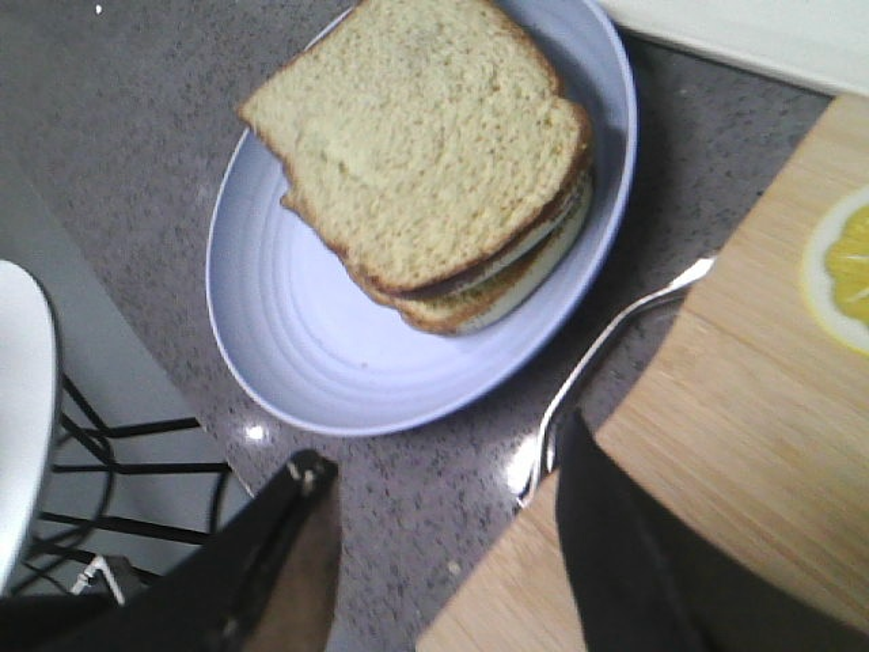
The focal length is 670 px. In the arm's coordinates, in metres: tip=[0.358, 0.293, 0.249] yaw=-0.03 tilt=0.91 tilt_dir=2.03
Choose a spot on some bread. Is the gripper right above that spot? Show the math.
Bread: at (427, 136)
Going straight down, the gripper lands at: (660, 543)
Gap right in the image ≈ -0.047 m
Gap up in the image ≈ 0.144 m
Image right, in the arm's axes = (cos(yaw), sin(yaw)) = (cos(-0.03), sin(-0.03)) = (1.000, -0.030)
Image up, in the arm's axes = (-sin(yaw), cos(yaw)) = (0.030, 1.000)
Move = gap right · image right + gap up · image up = -0.047 · (1.000, -0.030) + 0.144 · (0.030, 1.000) = (-0.043, 0.145) m
Goal = tip + move = (0.358, 0.293) + (-0.043, 0.145) = (0.315, 0.438) m
Distance to move = √((-0.043)² + 0.145²) = 0.151 m
Lined up (within 0.02 m)? 0.151 ≥ 0.02, so no
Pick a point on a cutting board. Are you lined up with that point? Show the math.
Cutting board: at (740, 428)
Going straight down, the gripper lands at: (660, 543)
Gap right in the image ≈ 0.033 m
Gap up in the image ≈ 0.030 m
Image right, in the arm's axes = (cos(yaw), sin(yaw)) = (cos(-0.03), sin(-0.03)) = (1.000, -0.030)
Image up, in the arm's axes = (-sin(yaw), cos(yaw)) = (0.030, 1.000)
Move = gap right · image right + gap up · image up = 0.033 · (1.000, -0.030) + 0.030 · (0.030, 1.000) = (0.034, 0.029) m
Goal = tip + move = (0.358, 0.293) + (0.034, 0.029) = (0.392, 0.322) m
Distance to move = √(0.034² + 0.029²) = 0.045 m
Lined up (within 0.02 m)? 0.045 ≥ 0.02, so no
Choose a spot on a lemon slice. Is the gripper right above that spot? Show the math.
Lemon slice: at (837, 250)
Going straight down, the gripper lands at: (660, 543)
Gap right in the image ≈ 0.070 m
Gap up in the image ≈ 0.076 m
Image right, in the arm's axes = (cos(yaw), sin(yaw)) = (cos(-0.03), sin(-0.03)) = (1.000, -0.030)
Image up, in the arm's axes = (-sin(yaw), cos(yaw)) = (0.030, 1.000)
Move = gap right · image right + gap up · image up = 0.070 · (1.000, -0.030) + 0.076 · (0.030, 1.000) = (0.072, 0.074) m
Goal = tip + move = (0.358, 0.293) + (0.072, 0.074) = (0.430, 0.367) m
Distance to move = √(0.072² + 0.074²) = 0.103 m
Lined up (within 0.02 m)? 0.103 ≥ 0.02, so no
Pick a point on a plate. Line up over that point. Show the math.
Plate: at (330, 360)
Going straight down, the gripper lands at: (660, 543)
Gap right in the image ≈ -0.143 m
Gap up in the image ≈ 0.092 m
Image right, in the arm's axes = (cos(yaw), sin(yaw)) = (cos(-0.03), sin(-0.03)) = (1.000, -0.030)
Image up, in the arm's axes = (-sin(yaw), cos(yaw)) = (0.030, 1.000)
Move = gap right · image right + gap up · image up = -0.143 · (1.000, -0.030) + 0.092 · (0.030, 1.000) = (-0.140, 0.096) m
Goal = tip + move = (0.358, 0.293) + (-0.140, 0.096) = (0.218, 0.389) m
Distance to move = √((-0.140)² + 0.096²) = 0.170 m
Lined up already (within 0.02 m)? 0.170 ≥ 0.02, so no
